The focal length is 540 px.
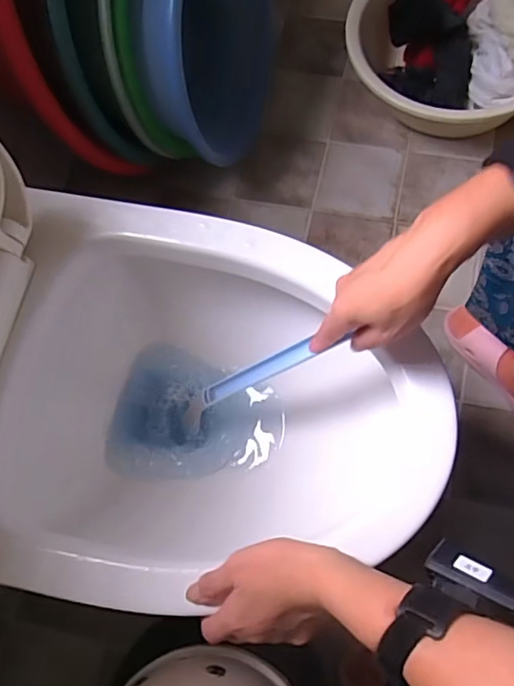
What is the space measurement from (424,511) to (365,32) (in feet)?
2.91

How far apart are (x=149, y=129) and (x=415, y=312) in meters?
0.65

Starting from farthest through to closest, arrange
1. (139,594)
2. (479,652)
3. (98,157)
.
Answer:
1. (98,157)
2. (139,594)
3. (479,652)

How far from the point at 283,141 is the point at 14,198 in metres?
0.60

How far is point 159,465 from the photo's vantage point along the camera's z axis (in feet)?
2.13

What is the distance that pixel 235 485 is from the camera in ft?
2.03

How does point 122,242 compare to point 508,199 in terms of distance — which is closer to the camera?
point 508,199

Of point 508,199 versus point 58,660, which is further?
point 58,660

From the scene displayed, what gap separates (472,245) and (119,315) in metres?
0.42

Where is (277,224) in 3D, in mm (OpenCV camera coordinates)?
(46, -217, 996)

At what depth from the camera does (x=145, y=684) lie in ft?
1.75

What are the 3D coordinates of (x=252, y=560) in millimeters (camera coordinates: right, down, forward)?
(0, 163, 411)

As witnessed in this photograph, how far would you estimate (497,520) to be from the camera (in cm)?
76.2

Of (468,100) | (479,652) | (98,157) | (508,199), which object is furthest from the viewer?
(468,100)

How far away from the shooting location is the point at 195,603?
0.44 m

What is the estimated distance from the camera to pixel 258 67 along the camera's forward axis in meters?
1.03

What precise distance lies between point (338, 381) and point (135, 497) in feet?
0.87

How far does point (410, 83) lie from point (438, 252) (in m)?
0.71

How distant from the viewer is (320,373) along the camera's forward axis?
609 millimetres

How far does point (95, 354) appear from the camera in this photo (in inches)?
25.94

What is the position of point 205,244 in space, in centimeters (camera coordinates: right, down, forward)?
(-4.6, -9.8, 55.0)

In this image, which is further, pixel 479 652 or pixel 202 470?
pixel 202 470

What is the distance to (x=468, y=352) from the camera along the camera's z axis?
2.658ft
